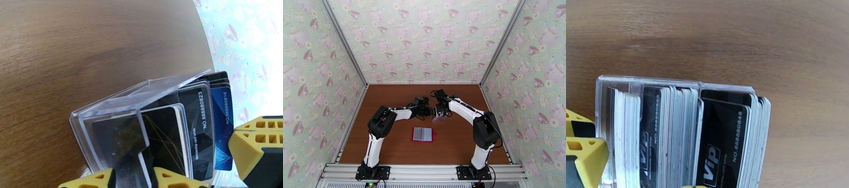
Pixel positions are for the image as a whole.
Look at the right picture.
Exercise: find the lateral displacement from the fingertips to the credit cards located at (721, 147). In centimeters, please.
1.0 centimeters to the right or so.
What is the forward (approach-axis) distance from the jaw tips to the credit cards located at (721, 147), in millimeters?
Approx. 24 millimeters.
